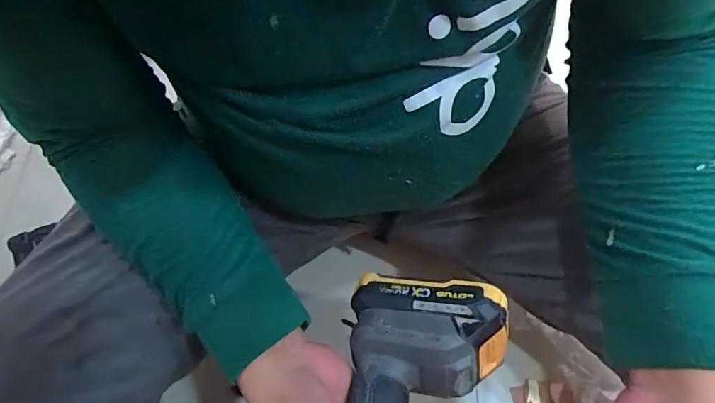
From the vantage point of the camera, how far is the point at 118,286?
0.35m

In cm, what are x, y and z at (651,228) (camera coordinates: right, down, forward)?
(18.2, 1.7, 28.2)

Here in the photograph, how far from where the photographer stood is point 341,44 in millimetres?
262

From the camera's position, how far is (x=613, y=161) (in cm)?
30.1

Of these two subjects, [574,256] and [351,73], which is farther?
[574,256]

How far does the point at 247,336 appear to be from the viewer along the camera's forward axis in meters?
0.30

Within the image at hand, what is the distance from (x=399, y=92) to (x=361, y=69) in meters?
0.03

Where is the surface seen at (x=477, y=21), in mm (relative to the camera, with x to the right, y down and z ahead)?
(68, -102, 253)

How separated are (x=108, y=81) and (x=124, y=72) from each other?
0.01 meters

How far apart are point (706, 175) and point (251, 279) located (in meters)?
0.30

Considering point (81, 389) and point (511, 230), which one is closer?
point (81, 389)

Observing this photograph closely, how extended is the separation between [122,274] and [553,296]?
14.81 inches

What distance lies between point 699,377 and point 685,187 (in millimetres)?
110

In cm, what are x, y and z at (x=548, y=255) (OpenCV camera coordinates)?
(17.3, 4.9, 40.9)

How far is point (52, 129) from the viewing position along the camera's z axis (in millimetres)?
294

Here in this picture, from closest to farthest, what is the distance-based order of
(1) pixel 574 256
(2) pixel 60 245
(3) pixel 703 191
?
(3) pixel 703 191 < (2) pixel 60 245 < (1) pixel 574 256

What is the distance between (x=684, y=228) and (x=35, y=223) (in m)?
0.72

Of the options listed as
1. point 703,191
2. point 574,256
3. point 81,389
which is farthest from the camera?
point 574,256

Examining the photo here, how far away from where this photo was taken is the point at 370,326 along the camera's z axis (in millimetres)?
324

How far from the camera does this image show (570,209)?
0.41m

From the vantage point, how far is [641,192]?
0.29m

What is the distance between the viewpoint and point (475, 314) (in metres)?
0.31

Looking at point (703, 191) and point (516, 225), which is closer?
point (703, 191)
